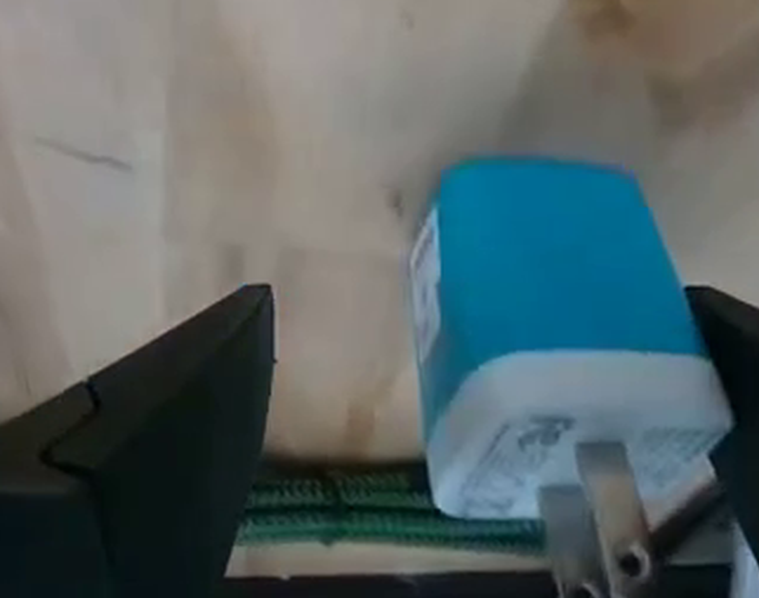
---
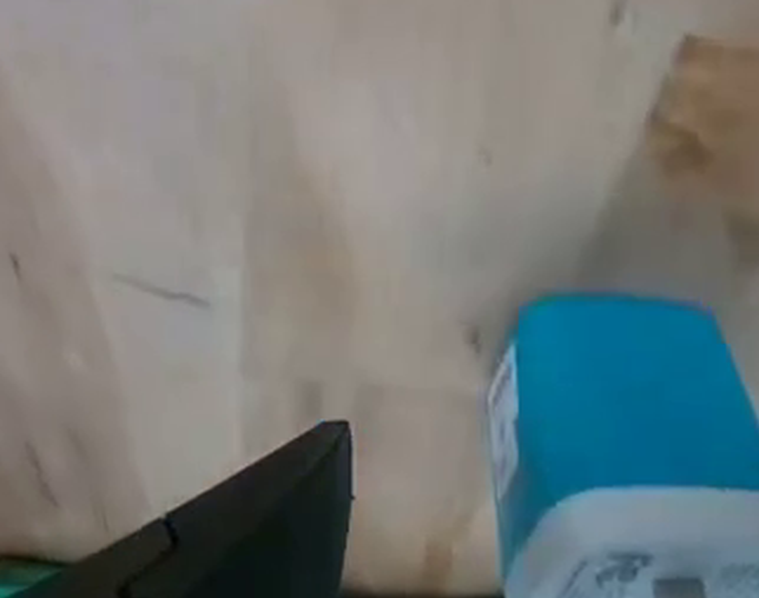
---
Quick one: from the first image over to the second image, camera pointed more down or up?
up
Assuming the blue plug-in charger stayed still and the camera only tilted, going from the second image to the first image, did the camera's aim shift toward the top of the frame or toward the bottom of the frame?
toward the bottom of the frame
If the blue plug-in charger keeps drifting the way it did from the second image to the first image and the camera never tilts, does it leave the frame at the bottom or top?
top
